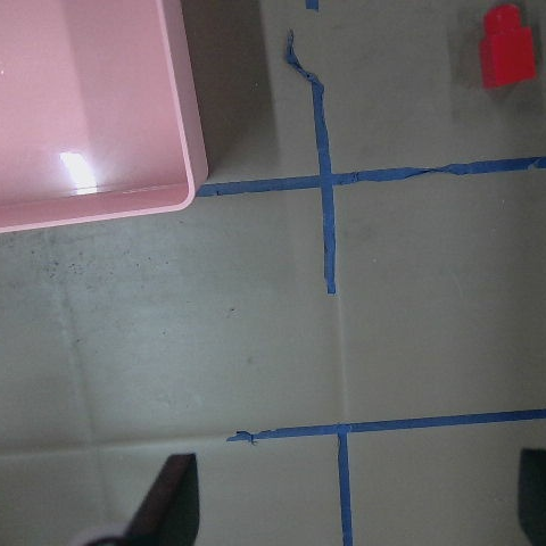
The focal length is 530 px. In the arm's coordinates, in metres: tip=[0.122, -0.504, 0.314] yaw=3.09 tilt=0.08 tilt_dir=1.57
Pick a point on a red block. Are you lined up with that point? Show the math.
Red block: pixel (507, 46)
Where the gripper would land: (328, 270)
Error right in the image ≈ 0.139 m
Error up in the image ≈ 0.177 m
Image right, in the arm's axes = (cos(yaw), sin(yaw)) = (cos(3.09), sin(3.09)) = (-0.999, 0.052)
Image up, in the arm's axes = (-sin(yaw), cos(yaw)) = (-0.052, -0.999)
Move = error right × image right + error up × image up = 0.139 × (-0.999, 0.052) + 0.177 × (-0.052, -0.999) = (-0.148, -0.170) m
Goal = tip + move = (0.122, -0.504) + (-0.148, -0.170) = (-0.026, -0.674) m
Length of the move = √((-0.148)² + (-0.170)²) = 0.225 m
Lined up (within 0.02 m)? 0.225 ≥ 0.02, so no
